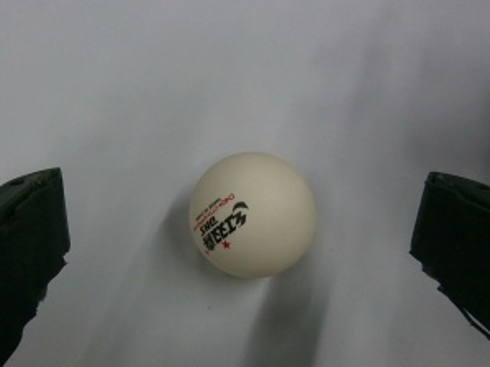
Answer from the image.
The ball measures 3.8 centimetres across.
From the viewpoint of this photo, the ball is 9.7 centimetres away.
